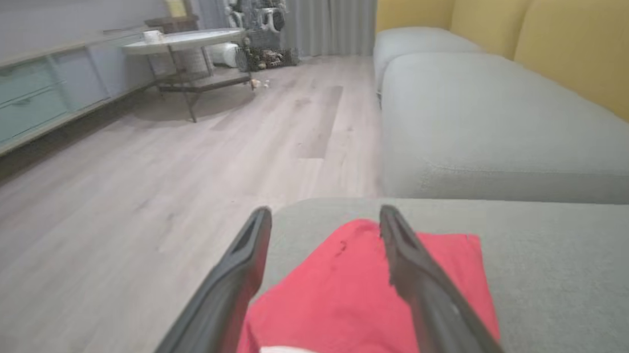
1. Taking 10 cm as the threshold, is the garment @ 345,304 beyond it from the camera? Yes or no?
Yes.
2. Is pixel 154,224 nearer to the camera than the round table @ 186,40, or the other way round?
Pixel 154,224.
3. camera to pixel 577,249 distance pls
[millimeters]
287 mm.
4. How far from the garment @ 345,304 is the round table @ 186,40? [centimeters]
183.4 cm.
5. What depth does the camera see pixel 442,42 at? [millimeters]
1602 mm.
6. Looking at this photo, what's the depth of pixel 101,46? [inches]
68.9 in.
